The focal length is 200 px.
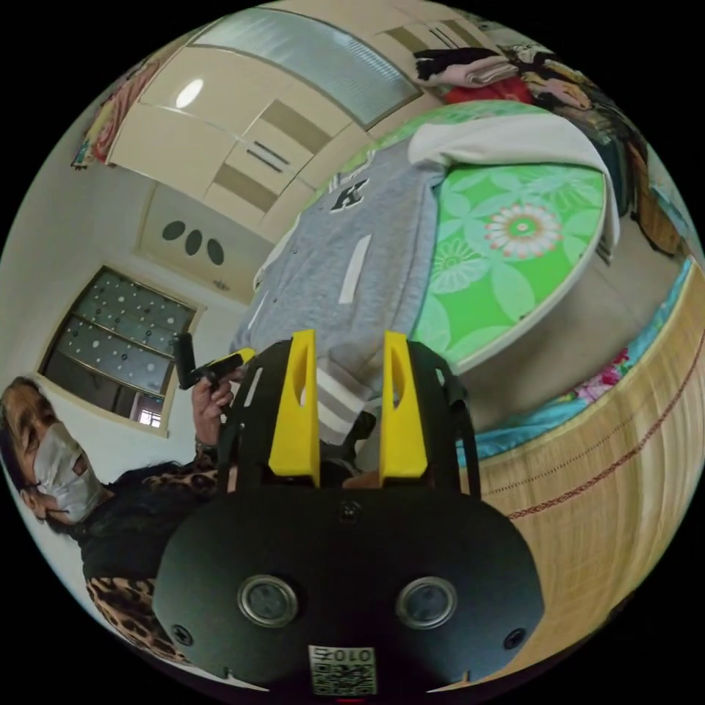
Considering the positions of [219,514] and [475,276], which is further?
[475,276]

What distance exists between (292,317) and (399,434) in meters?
0.309

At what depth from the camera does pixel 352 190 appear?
1.390ft

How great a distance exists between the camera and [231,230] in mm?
1528

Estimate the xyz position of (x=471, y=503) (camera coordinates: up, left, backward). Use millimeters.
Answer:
(-42, -34, -45)

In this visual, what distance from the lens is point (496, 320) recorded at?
0.456 ft

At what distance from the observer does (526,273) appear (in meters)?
0.126

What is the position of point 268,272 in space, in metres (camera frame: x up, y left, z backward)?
(0.302, 0.297, -0.648)

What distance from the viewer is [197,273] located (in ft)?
6.019

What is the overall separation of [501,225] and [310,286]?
11.59 inches

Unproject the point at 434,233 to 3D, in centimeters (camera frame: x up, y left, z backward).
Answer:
(13.9, -9.0, -19.2)

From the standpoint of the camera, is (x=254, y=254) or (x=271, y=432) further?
(x=254, y=254)

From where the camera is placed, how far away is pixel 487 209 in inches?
6.53

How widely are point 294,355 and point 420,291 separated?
134 mm

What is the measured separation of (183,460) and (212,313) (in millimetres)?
1618

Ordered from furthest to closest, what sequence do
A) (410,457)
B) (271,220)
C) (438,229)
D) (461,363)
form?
(271,220)
(438,229)
(461,363)
(410,457)

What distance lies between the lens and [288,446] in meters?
0.065

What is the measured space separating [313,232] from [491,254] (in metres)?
0.453

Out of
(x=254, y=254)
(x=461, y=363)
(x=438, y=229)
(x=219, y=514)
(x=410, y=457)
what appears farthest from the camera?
(x=254, y=254)

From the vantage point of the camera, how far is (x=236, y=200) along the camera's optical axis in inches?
35.24

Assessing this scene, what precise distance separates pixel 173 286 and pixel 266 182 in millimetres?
1808

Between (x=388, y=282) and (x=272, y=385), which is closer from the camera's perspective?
(x=272, y=385)

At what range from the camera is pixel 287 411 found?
7.5cm
